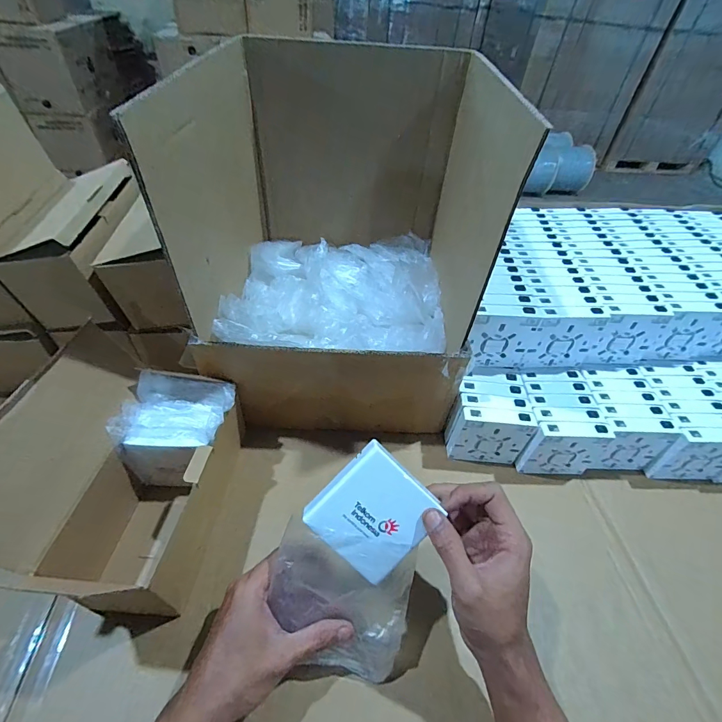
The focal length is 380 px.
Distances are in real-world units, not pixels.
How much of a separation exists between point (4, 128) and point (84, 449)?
1.308ft

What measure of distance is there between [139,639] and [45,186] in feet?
1.791

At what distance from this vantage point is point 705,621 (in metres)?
0.379

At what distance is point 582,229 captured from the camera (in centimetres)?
59.9

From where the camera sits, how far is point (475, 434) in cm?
45.8

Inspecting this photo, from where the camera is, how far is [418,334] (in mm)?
497

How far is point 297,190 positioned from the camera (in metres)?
0.562

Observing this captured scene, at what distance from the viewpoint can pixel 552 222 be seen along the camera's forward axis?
605 millimetres

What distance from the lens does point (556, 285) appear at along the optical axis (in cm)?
48.9

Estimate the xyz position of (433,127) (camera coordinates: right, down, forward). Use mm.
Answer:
(99, -320, 518)

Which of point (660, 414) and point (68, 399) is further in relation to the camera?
point (660, 414)

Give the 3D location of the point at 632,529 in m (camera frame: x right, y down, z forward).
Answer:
(0.316, 0.197, 0.441)

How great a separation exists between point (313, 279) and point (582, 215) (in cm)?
46.5

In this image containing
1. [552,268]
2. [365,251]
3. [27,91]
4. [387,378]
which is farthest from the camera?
[27,91]

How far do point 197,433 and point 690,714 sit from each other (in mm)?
517

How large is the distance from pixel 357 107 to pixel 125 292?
0.378 metres

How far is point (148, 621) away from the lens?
0.352 metres

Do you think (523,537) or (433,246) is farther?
(433,246)

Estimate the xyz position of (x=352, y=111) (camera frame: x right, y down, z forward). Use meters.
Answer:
(-0.011, -0.332, 0.504)

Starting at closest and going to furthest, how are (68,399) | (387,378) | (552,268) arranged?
1. (68,399)
2. (387,378)
3. (552,268)

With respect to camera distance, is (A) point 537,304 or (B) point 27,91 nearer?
(A) point 537,304

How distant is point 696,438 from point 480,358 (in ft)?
0.849

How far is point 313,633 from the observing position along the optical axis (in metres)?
0.306
